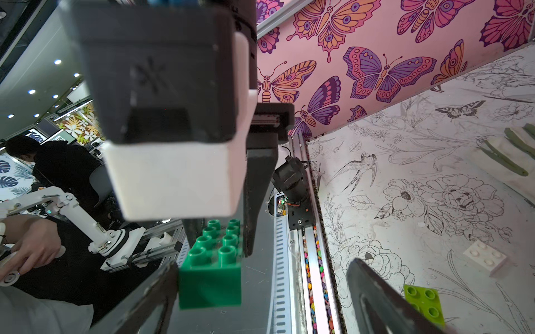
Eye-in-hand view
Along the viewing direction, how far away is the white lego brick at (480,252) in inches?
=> 11.1 in.
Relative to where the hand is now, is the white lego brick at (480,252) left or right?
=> The white lego brick at (480,252)? right.
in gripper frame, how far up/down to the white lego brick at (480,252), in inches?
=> Move 5.9 in down.
